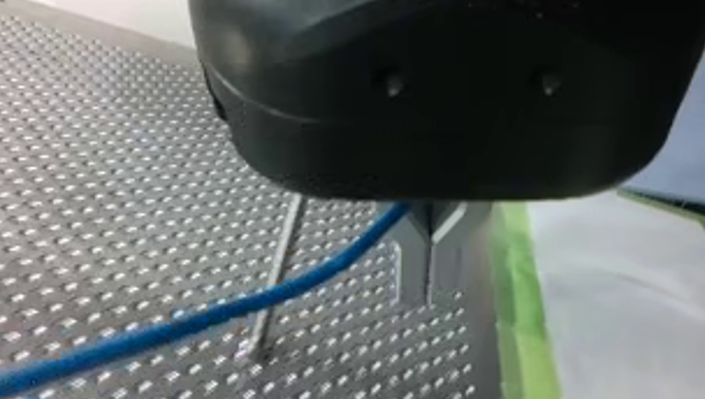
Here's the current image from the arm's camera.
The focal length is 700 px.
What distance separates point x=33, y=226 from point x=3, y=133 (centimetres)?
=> 12.1 cm
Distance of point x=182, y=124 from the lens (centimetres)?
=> 62.4 cm
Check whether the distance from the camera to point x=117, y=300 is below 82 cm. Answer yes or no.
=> Yes
